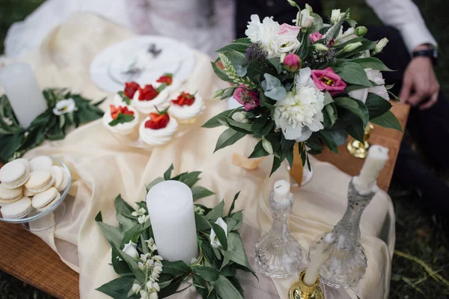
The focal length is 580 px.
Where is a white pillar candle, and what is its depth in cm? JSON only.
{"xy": [173, 220], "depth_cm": 76.3}
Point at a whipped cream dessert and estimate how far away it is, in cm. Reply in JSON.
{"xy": [158, 132], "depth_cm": 95.5}
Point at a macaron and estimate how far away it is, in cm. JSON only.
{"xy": [40, 181], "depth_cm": 88.4}
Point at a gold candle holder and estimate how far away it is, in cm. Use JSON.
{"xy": [359, 146], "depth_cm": 104.9}
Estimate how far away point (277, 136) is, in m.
0.800
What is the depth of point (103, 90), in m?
1.146
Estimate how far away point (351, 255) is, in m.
0.797
